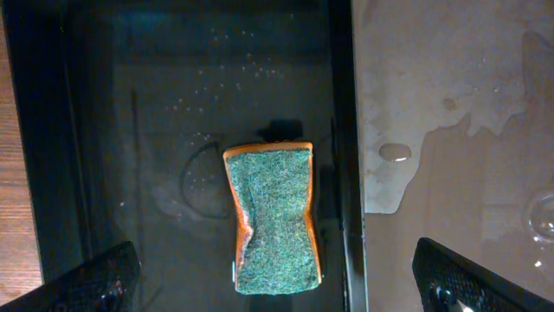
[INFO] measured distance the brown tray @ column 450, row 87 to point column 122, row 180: 23 centimeters
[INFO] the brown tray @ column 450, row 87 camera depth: 19 centimeters
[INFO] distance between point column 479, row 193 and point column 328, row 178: 11 centimeters
